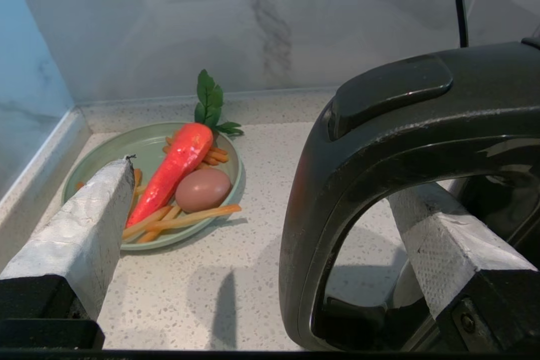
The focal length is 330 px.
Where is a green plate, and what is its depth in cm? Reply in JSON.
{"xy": [141, 141], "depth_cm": 43.2}
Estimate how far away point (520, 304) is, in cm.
7.1
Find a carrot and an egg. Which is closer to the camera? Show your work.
Carrot: pixel (195, 139), depth ≈ 36.7 cm
Egg: pixel (203, 188), depth ≈ 32.4 cm
Comparison: 32.4 < 36.7
Closer to the camera: egg
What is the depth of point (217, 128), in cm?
41.0
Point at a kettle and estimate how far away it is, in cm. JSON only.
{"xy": [437, 118], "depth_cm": 7.8}
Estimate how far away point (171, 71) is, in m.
0.426
